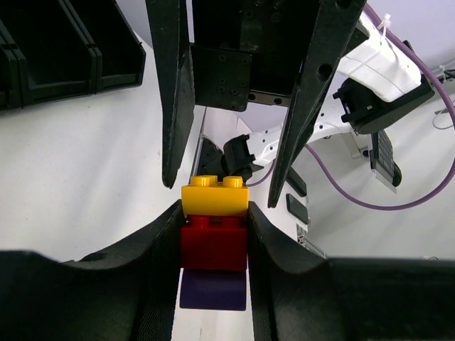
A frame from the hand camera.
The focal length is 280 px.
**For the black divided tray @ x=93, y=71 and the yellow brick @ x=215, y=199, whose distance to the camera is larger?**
the black divided tray

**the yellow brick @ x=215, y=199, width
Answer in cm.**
3 cm

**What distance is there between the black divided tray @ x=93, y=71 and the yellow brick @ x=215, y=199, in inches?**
16 in

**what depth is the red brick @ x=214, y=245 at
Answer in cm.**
13 cm

